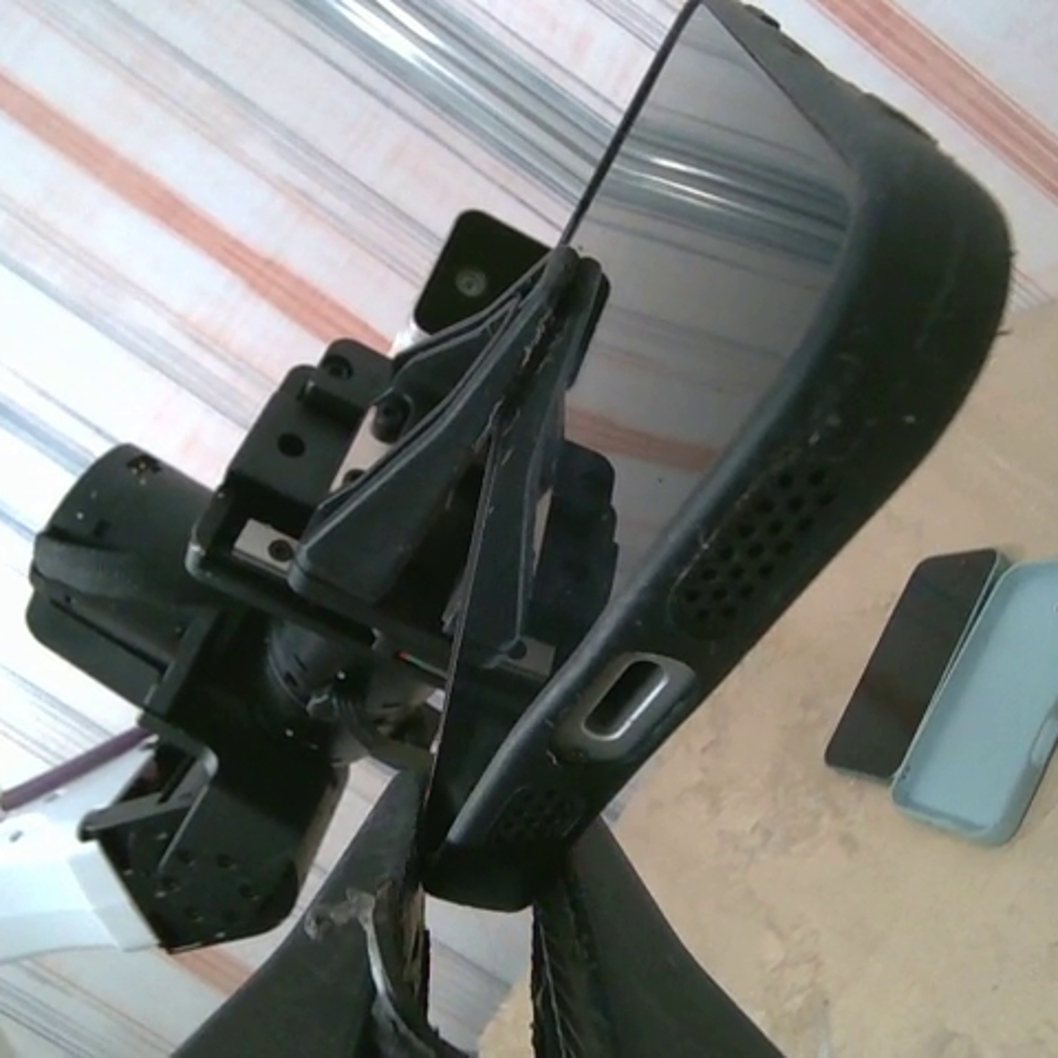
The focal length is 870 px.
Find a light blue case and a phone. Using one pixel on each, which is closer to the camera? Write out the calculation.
Light blue case: pixel (1015, 682), depth ≈ 42.1 cm
Phone: pixel (946, 594), depth ≈ 50.2 cm
Compare the depths: 42.1 < 50.2
Closer to the camera: light blue case
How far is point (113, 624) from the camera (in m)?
0.292
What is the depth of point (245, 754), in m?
0.277
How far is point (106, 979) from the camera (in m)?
0.739
